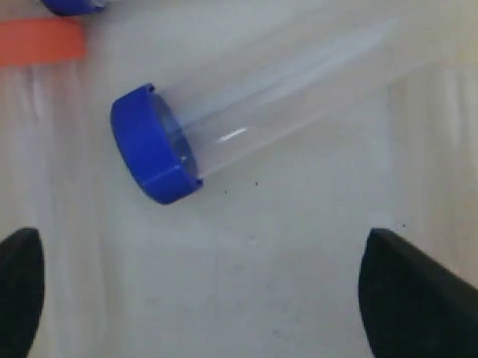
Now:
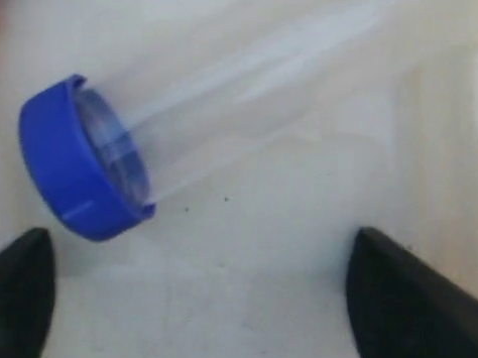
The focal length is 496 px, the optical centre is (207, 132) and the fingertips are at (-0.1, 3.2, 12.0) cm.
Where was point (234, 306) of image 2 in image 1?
[262, 271]
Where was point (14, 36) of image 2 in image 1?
[104, 60]
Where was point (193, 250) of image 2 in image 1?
[231, 224]
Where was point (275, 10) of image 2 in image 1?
[291, 39]
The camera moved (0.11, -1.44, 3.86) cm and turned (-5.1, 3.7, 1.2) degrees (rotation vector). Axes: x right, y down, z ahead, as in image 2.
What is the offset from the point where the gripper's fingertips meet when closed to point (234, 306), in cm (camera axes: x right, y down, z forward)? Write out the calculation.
Same point in image 1: (262, 271)
Lens distortion: small
Corrected for the turn = (262, 271) rotated by (5.1, -3.7, -1.2) degrees = (231, 223)
Parallax in y = 223 - 306 = -83 px
Pixels from centre = 223 - 132 = 91 px
Depth = (focal length × move down - pixels from centre × move ahead) / parallax = (496 × (-1.44) - 91 × 3.86) / (-83) = (-714.24 - 351.26) / (-83) = -1065.5 / (-83) = 12.8 cm
Right of the camera = (x - centre x) × depth / focal length = (234 - 207) × 12.8 / 496 = 0.7 cm
Down from the camera = (y - centre y) × depth / focal length = (306 - 132) × 12.8 / 496 = 4.5 cm
From the fingertips = (right, down, depth) - fingertips = (0.7, 4.5, 12.8) - (-0.1, 3.2, 12.0) = (0.8, 1.3, 0.8) cm
Between the fingers? maybe
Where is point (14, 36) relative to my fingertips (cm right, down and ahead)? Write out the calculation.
Same point in image 1: (104, 60)
Lens distortion: small
Corrected for the turn = (104, 60) rotated by (5.1, -3.7, -1.2) degrees = (66, 15)
Parallax in x = 66 - 14 = 52 px
Pixels from centre = 66 - 207 = -141 px
Depth = (focal length × move right - pixels from centre × move ahead) / parallax = (496 × 0.11 - (-141) × 3.86) / 52 = (54.56 - (-544.26)) / 52 = 598.82 / 52 = 11.5 cm
Right of the camera = (x - centre x) × depth / focal length = (14 - 207) × 11.5 / 496 = -4.5 cm
Down from the camera = (y - centre y) × depth / focal length = (36 - 132) × 11.5 / 496 = -2.2 cm
From the fingertips = (right, down, depth) - fingertips = (-4.5, -2.2, 11.5) - (-0.1, 3.2, 12.0) = (-4.4, -5.4, -0.5) cm
Between the fingers? no
